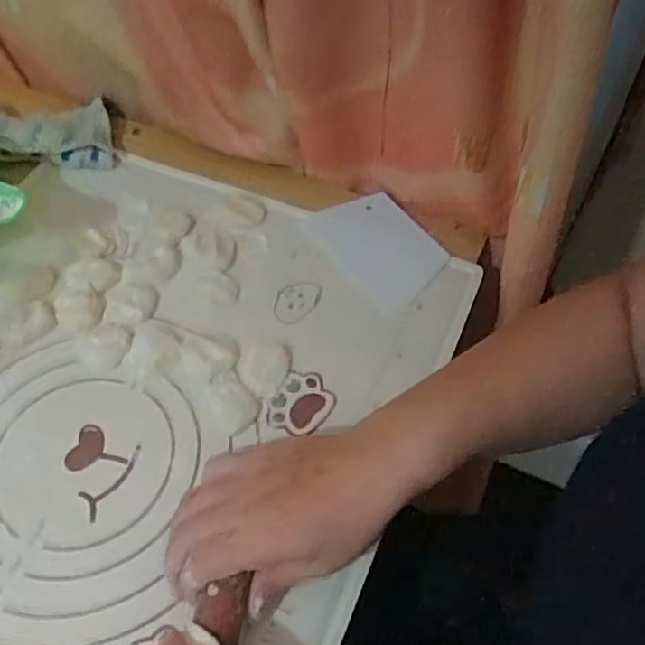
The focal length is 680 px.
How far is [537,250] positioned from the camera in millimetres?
485

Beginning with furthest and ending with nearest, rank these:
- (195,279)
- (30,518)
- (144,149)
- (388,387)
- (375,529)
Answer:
(144,149) > (195,279) > (388,387) > (30,518) > (375,529)

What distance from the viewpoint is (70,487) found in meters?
0.444

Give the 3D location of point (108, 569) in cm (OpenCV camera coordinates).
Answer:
(-13.0, 15.1, 41.3)

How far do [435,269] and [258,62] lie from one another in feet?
0.686

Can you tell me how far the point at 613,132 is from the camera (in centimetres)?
64.3

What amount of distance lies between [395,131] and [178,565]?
1.133ft

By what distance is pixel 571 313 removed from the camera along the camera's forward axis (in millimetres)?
410

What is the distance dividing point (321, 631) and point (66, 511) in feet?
0.584

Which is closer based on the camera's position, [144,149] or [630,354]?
[630,354]

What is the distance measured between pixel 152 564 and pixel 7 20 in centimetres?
50.0

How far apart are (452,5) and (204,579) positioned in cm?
35.9

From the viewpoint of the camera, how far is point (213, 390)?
0.473m

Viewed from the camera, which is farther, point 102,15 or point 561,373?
point 102,15

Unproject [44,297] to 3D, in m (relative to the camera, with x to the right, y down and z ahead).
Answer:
(-0.216, -0.019, 0.527)

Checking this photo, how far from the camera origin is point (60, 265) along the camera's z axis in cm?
54.5

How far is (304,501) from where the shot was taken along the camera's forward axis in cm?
36.2

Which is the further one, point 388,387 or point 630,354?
point 388,387

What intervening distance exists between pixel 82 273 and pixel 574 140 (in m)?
0.370

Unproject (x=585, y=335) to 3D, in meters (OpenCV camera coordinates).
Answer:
(0.151, 0.007, 0.388)

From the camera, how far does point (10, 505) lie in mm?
436

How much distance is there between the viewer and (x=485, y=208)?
52.6cm

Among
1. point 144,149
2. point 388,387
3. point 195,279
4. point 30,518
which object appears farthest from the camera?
point 144,149
